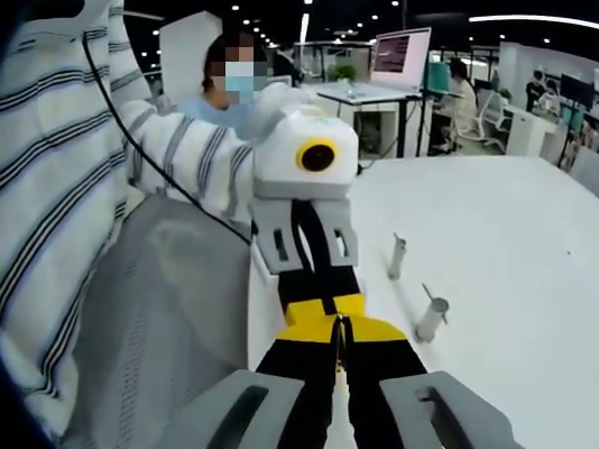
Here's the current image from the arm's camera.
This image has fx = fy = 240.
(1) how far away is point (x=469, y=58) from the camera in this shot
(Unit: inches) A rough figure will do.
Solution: 133 in.
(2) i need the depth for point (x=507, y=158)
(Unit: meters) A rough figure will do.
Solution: 0.60 m.
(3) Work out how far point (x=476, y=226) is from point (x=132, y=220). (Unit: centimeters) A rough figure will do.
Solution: 53 cm.
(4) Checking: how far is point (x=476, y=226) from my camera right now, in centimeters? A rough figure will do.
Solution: 35 cm.
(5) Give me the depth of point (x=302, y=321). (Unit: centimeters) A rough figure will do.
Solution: 13 cm.
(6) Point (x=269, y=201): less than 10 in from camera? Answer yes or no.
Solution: Yes.
